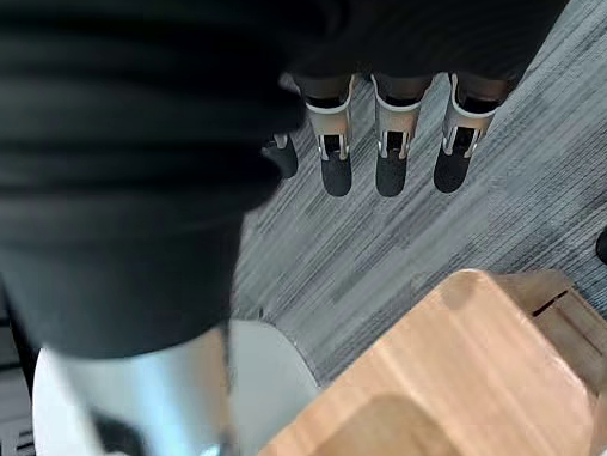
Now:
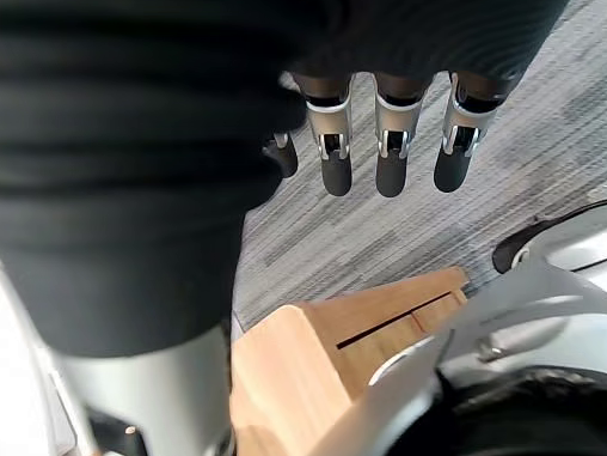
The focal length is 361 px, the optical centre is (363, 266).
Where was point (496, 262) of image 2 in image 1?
[603, 256]
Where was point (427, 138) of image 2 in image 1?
[499, 138]
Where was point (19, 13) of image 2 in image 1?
on the gripper
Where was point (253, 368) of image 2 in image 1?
[413, 361]
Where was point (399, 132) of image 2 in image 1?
on the gripper
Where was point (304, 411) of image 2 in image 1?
[501, 408]
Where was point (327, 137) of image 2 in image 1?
on the gripper
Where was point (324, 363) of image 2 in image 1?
[528, 335]
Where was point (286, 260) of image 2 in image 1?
[353, 291]
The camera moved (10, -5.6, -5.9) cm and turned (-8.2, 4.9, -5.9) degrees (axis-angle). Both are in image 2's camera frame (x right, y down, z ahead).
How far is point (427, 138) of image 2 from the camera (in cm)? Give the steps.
In image 1: (499, 138)
Lens distortion: small
Without the rotation = (499, 138) rotated by (8.2, -4.9, 5.9) degrees = (487, 95)
Parallax in x = 487 − 427 = 60 px
Pixels from centre = 487 − 363 = 124 px
Depth = (focal length × move right − pixels from centre × move ahead) / parallax = (361 × 10 − 124 × (-5.9)) / 60 = (3610 − (-731.6)) / 60 = 4341.6 / 60 = 72.4 cm
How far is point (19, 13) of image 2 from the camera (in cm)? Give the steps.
In image 1: it moves with the camera, so can't triangulate
Depth ≈ 3.6 cm
